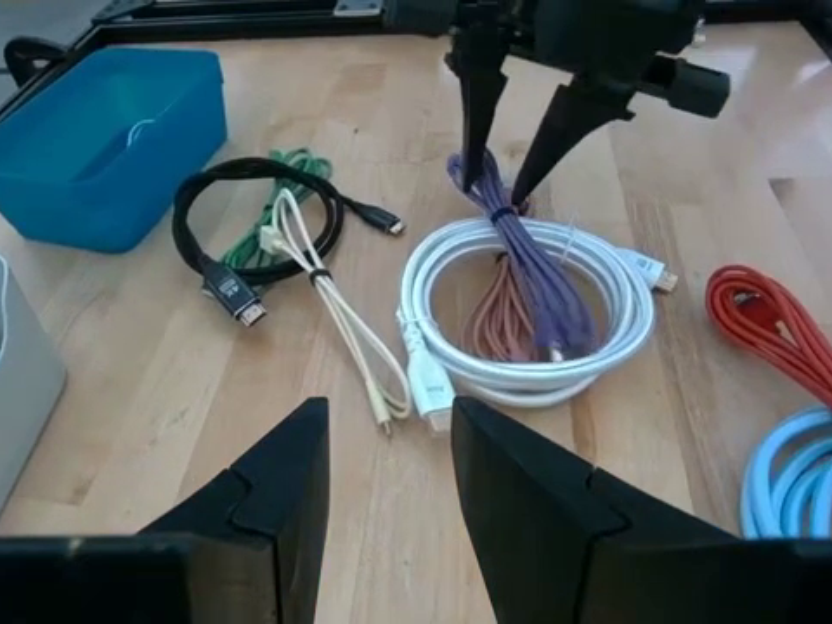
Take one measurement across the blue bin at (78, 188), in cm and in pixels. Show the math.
Physical size ≈ 19.2 cm
Opposite edges: (15, 224), (218, 62)
Size in pixels = √((218 - 15)² + (224 - 62)²) = 260 px
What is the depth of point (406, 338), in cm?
28.3
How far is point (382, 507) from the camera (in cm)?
25.4
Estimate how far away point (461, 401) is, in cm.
10.4
